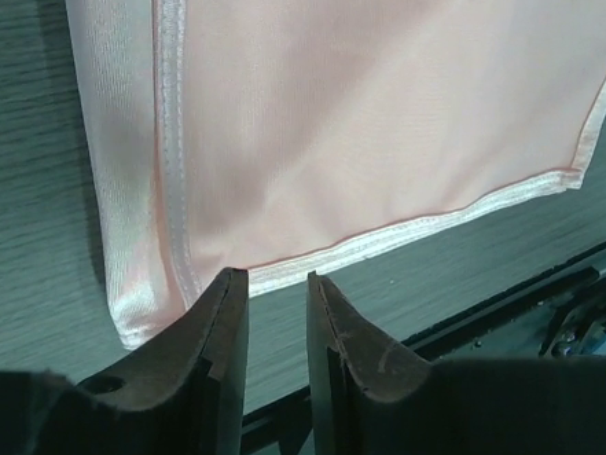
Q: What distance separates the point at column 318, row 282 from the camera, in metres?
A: Roughly 0.130 metres
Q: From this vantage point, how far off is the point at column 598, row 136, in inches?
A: Roughly 11.4 inches
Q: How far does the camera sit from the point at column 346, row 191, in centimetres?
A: Roughly 20.3 centimetres
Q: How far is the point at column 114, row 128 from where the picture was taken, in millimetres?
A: Roughly 140 millimetres
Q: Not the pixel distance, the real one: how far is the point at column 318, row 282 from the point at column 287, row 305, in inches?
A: Roughly 4.1 inches
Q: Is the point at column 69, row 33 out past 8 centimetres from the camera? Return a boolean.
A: True
